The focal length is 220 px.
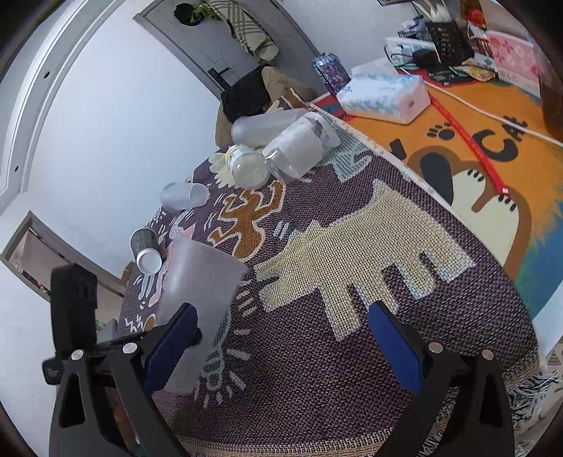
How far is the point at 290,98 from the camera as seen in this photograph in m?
0.474

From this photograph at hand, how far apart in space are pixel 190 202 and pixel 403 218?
44.8 cm

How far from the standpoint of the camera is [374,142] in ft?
0.843

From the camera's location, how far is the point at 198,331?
0.192 meters

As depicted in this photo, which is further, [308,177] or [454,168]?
[308,177]

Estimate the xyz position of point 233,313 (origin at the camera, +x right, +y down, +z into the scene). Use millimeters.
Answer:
(-55, 83, 234)

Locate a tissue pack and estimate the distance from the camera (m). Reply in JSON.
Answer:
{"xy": [383, 94], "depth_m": 0.229}

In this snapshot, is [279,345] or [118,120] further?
[118,120]

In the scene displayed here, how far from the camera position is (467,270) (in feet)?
0.367

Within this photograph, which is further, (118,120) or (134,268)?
(118,120)

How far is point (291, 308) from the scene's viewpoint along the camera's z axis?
0.639 ft

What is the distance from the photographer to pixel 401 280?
0.147 m

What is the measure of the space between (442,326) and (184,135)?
6.412 ft

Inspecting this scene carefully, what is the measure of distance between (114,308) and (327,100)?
3488 mm

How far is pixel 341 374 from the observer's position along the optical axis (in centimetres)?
13.4

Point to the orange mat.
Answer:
(493, 148)

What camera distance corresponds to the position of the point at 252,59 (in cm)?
121.6

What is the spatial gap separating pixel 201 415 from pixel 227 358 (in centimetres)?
8.5

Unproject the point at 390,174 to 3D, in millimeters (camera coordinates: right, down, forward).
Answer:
(115, -70, 200)
